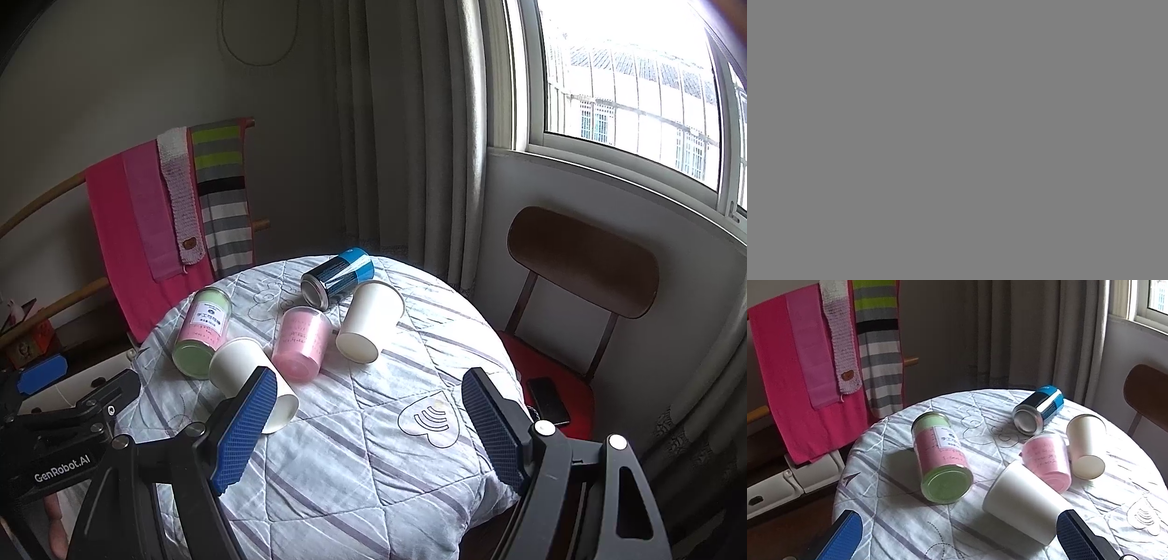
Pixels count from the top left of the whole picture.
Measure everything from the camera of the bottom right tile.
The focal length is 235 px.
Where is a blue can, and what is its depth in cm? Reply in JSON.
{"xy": [1039, 414], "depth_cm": 37.9}
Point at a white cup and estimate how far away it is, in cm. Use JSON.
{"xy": [1022, 508], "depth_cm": 22.8}
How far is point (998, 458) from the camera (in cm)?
36.7
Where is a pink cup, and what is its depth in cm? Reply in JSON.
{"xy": [1047, 460], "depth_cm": 28.5}
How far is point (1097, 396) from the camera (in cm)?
87.8
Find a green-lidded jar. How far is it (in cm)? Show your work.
Pixel: (942, 458)
Endpoints: (918, 461), (963, 453)
Span in the image = sqrt((963 - 918)^2 + (461 - 453)^2) = 46 px
True span ≈ 5.8 cm
Distance from the camera = focal length * true span / span in the image = 235 * 5.8 / 46 = 29.6 cm
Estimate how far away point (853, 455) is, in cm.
38.7
